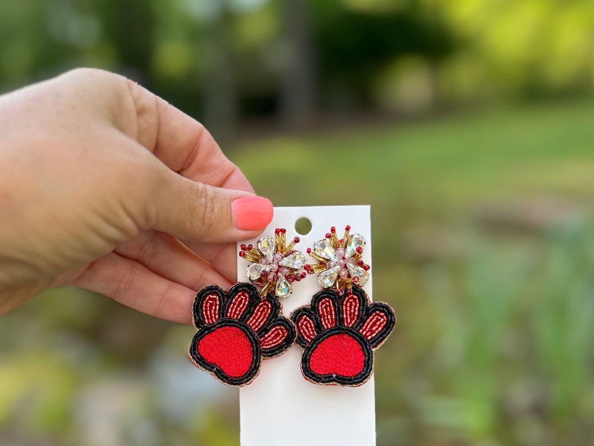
1. How much is the distance from the beaded earring at (341,315) to the white earring card at (282,378)? Round it.
Roughly 3 cm.
2. What distance is there between the spot at pixel (177,150) and the spot at pixel (63,174)? Round it.
Roughly 7 cm.
3. how far away is the white earring card from the camera in this shot
Round it.
Roughly 41 cm.
4. Check: the spot at pixel (236,346) nearer than 30 cm to camera? Return a boolean.
False
5. Give me the range from the camera to the beaded earring at (341,315). Round it.
Roughly 40 cm.
